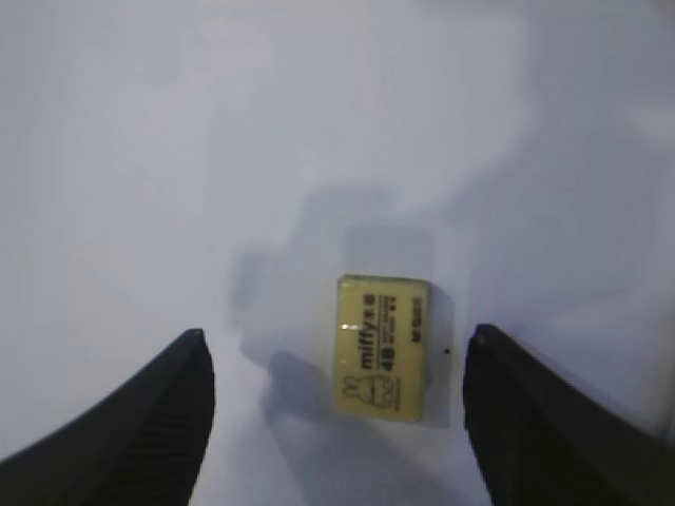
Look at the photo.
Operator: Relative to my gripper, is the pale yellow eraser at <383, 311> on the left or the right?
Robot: right
